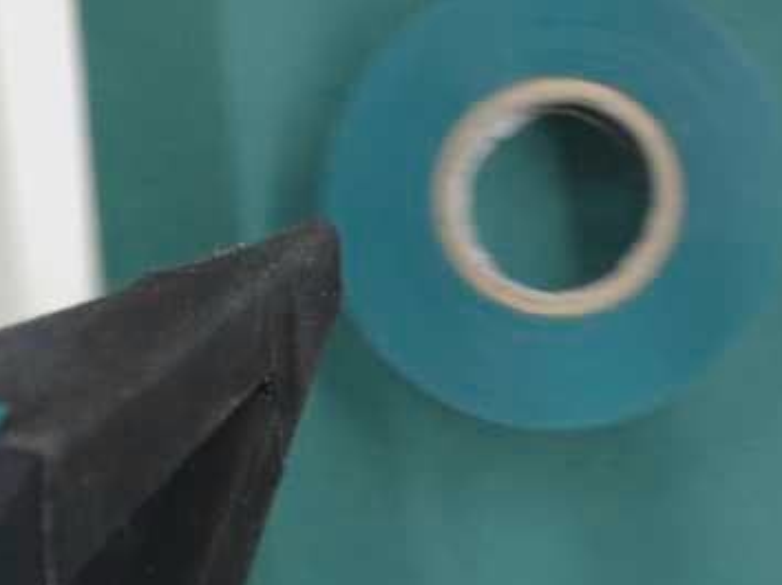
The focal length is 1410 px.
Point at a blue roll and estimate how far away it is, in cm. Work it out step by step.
Location: (544, 360)
Edge pixels: (400, 371), (705, 22)
Apparent size = √((705 − 400)² + (371 − 22)²) = 463 px
Actual size ≈ 7.1 cm
Distance = focal length × actual size / apparent size = 1410 × 7.1 / 463 = 21.6 cm
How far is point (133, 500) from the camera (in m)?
0.107
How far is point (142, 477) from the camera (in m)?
0.109
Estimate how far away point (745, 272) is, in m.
0.214
